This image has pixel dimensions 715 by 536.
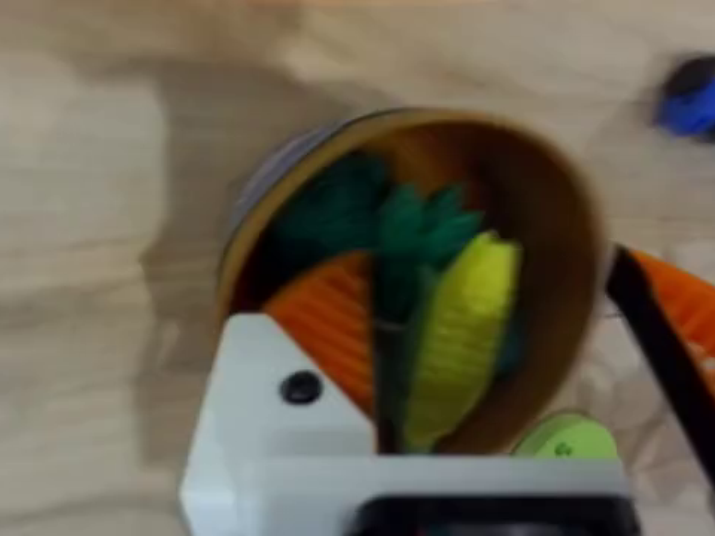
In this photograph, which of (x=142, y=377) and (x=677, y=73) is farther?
(x=677, y=73)

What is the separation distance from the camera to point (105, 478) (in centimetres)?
25.2

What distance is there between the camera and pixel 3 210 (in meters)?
0.211

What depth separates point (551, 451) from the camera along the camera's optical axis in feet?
1.160

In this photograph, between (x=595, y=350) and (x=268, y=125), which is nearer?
(x=268, y=125)

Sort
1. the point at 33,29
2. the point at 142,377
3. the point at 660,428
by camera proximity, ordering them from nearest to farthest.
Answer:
1. the point at 33,29
2. the point at 142,377
3. the point at 660,428

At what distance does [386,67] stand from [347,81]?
0.071 ft

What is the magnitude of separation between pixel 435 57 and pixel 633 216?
0.185 metres

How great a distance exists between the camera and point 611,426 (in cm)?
39.9

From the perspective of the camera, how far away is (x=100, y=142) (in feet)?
0.714

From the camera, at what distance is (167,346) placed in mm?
249

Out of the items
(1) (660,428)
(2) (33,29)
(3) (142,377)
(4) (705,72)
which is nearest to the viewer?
(2) (33,29)

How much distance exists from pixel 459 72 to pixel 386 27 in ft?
0.153

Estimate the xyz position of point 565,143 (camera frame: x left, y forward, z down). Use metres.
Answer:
(-0.124, 0.323, -0.074)

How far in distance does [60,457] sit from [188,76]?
0.176 meters

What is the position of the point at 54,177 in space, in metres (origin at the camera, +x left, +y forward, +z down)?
(0.119, 0.215, -0.035)

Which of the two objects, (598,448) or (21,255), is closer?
(21,255)

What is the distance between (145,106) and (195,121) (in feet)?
0.067

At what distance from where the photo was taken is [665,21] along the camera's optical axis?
1.092ft

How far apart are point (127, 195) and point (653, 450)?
422 mm

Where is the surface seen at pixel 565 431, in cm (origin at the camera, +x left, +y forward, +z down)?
(-13.7, 35.5, 10.7)

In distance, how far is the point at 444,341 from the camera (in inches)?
5.77

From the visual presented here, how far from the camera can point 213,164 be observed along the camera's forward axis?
0.778ft
